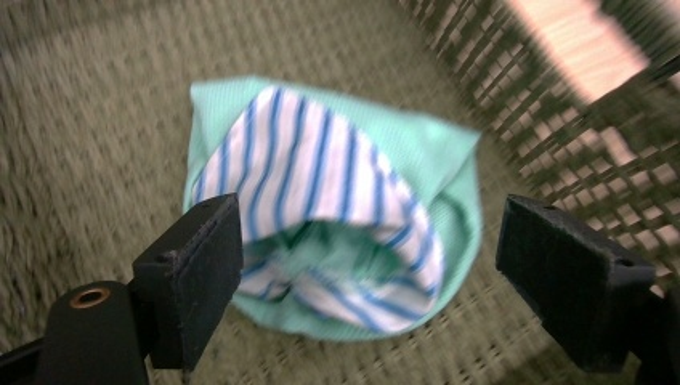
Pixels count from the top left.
**Question:** camera to the spot at pixel column 53, row 342 distance pls
A) 2.8 cm
B) 5.1 cm
C) 9.3 cm
D) 1.6 cm
**Answer:** B) 5.1 cm

**Question:** What's the camera's distance to the spot at pixel column 308, row 249?
A) 9.1 cm
B) 32.3 cm
C) 4.8 cm
D) 17.1 cm
**Answer:** D) 17.1 cm

**Question:** Depth estimate for the spot at pixel column 64, row 230, please.
A) 18.5 cm
B) 9.7 cm
**Answer:** A) 18.5 cm

